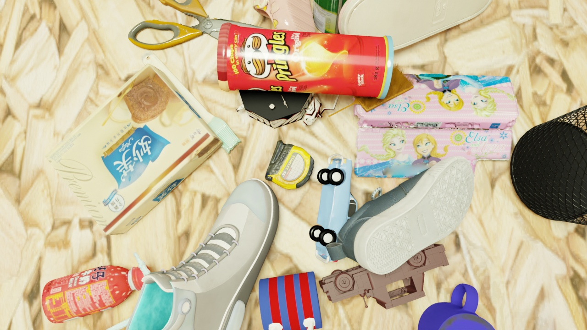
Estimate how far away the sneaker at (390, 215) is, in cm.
57.1
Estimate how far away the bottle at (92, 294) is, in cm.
59.4
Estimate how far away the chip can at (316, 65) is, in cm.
54.7
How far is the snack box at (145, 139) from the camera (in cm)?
61.8
